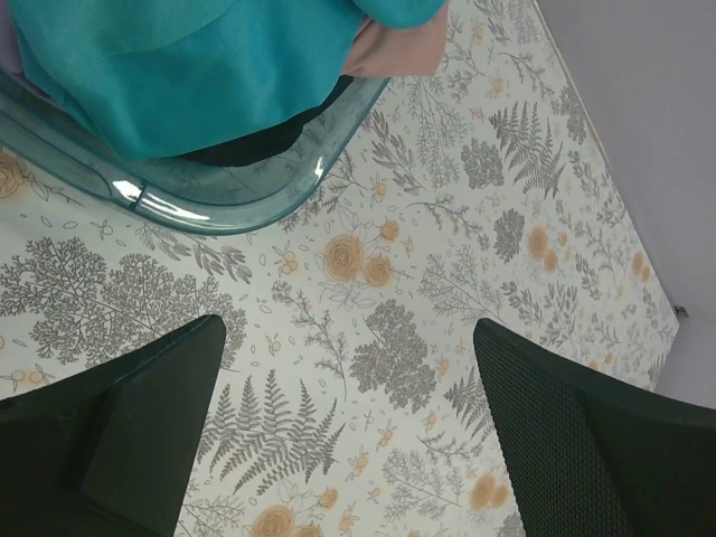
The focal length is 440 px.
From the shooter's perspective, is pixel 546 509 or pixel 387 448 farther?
pixel 387 448

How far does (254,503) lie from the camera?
0.354 meters

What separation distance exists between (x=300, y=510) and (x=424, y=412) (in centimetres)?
15.6

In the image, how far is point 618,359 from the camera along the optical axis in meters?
0.707

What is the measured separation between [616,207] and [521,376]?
656mm

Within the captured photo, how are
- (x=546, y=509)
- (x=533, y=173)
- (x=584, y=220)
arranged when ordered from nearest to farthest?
(x=546, y=509), (x=533, y=173), (x=584, y=220)

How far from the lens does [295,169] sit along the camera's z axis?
253 mm

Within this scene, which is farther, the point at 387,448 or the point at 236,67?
the point at 387,448

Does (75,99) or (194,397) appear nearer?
(194,397)

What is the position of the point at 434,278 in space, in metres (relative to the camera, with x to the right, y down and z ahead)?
(0.086, 0.005, 0.441)

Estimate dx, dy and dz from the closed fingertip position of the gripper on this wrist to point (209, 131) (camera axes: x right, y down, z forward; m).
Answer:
(-0.064, -0.085, 0.057)

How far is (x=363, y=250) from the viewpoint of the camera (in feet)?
1.266

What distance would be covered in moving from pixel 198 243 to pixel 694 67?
54.9 centimetres

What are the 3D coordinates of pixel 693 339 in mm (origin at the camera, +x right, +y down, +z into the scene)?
(671, 131, 846)

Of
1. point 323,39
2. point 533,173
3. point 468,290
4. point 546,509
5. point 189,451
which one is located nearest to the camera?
point 546,509

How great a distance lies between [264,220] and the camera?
0.796ft

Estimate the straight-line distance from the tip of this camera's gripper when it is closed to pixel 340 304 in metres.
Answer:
0.230

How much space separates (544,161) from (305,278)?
34.7cm

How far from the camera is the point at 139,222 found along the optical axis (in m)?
0.281

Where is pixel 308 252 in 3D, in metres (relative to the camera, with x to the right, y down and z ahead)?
(-0.033, -0.016, 0.355)

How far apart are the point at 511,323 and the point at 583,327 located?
0.176 meters

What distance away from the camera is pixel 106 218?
0.270m

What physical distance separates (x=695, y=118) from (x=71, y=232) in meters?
0.655

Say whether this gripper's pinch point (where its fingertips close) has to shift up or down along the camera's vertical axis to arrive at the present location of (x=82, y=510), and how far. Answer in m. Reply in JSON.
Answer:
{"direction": "down", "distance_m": 0.022}

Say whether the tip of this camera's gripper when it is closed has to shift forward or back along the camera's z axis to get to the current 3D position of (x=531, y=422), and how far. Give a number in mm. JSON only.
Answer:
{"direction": "back", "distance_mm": 49}

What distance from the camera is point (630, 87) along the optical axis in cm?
52.9

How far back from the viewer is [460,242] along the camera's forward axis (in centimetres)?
45.6
